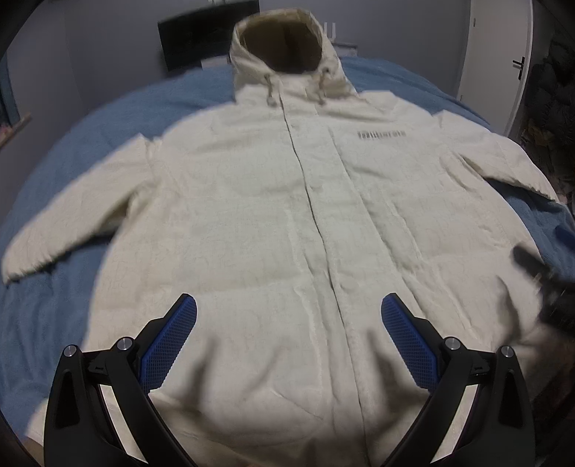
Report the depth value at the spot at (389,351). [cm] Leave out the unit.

12.9

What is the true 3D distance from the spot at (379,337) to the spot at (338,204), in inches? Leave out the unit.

6.0

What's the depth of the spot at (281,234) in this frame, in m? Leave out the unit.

0.218

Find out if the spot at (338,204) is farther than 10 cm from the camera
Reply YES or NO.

YES

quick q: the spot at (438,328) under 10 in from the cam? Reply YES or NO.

YES

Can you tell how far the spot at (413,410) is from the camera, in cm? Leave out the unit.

9.6

